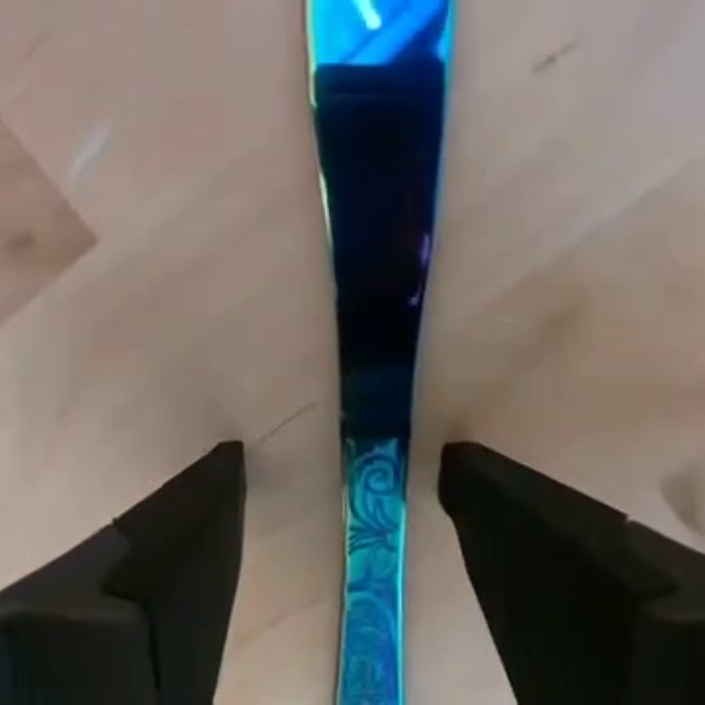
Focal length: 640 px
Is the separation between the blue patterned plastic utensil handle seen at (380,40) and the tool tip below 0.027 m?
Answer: No
